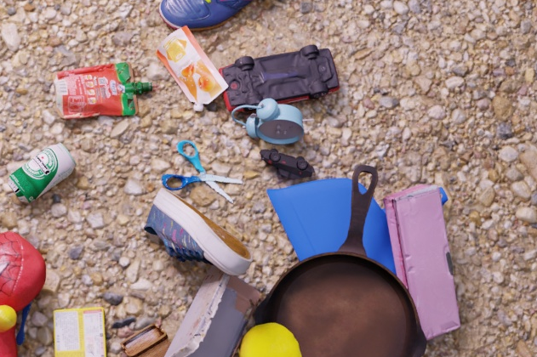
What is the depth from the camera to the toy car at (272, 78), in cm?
124.7
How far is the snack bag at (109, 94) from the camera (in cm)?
122.9
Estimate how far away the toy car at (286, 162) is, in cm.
123.5
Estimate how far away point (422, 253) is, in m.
1.157
